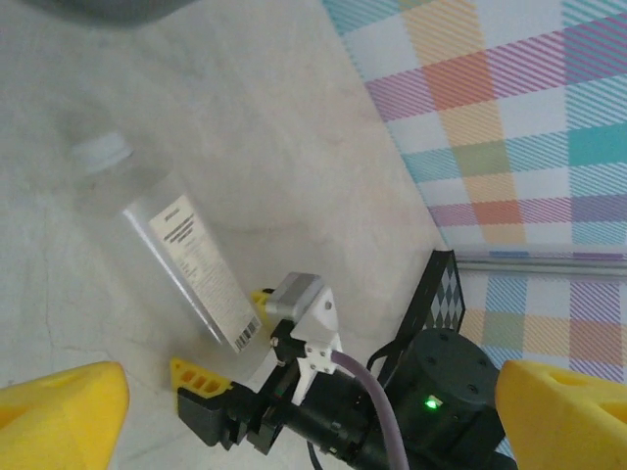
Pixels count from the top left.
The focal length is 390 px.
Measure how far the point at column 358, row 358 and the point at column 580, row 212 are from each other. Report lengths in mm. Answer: Close to 531 millimetres.
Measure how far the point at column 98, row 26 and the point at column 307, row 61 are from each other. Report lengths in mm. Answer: Close to 256 millimetres.
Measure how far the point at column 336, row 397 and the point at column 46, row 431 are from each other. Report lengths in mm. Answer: Close to 232 millimetres.
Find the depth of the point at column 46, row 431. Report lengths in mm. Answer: The point at column 46, row 431 sits about 66 millimetres away.
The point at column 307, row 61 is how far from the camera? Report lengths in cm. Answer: Close to 46.4 centimetres.
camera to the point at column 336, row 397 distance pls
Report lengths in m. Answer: It's about 0.273 metres away.
